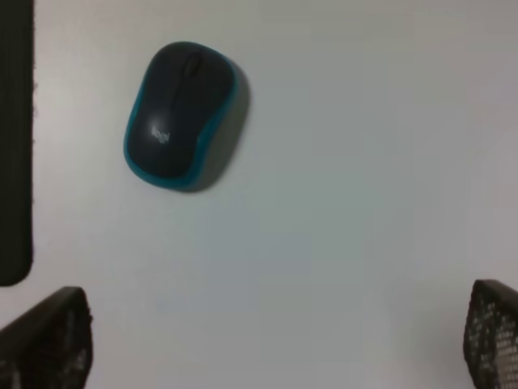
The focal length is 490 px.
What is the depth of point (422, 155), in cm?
34.7
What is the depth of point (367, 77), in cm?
35.0
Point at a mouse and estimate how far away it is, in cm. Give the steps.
Position in the image: (186, 96)
Edge pixels: (147, 180), (208, 47)
Size in pixels = sqrt((208 - 147)^2 + (180 - 47)^2) = 146 px
Real size ≈ 9.7 cm
Depth = focal length * real size / size in pixels = 490 * 9.7 / 146 = 32.6 cm
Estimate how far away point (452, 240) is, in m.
0.345
